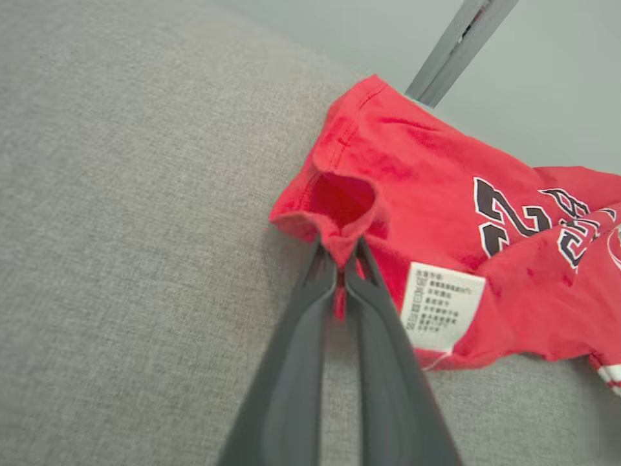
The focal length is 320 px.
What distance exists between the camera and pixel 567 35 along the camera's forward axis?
49.4 cm

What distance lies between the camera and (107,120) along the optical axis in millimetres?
179

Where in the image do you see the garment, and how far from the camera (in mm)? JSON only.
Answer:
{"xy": [498, 258], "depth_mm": 203}

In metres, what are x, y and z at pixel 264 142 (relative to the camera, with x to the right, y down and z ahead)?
(-0.030, -0.061, 0.210)

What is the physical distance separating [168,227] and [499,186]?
283 mm

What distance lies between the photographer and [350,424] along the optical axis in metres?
0.14

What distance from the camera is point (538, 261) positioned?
0.21 meters

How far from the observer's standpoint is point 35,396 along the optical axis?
0.371 feet

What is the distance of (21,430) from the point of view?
0.11 meters

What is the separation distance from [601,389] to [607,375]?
23 mm

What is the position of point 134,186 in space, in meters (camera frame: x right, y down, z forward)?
(-0.089, -0.024, 0.163)

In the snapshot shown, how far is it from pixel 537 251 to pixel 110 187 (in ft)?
0.88

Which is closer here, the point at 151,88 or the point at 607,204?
the point at 151,88

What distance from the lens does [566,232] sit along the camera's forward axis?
22.3 centimetres

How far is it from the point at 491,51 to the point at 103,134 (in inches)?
25.46

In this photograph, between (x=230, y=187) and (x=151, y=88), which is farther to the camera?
(x=151, y=88)

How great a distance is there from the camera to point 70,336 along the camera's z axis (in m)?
0.12

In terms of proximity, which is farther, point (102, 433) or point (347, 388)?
point (347, 388)
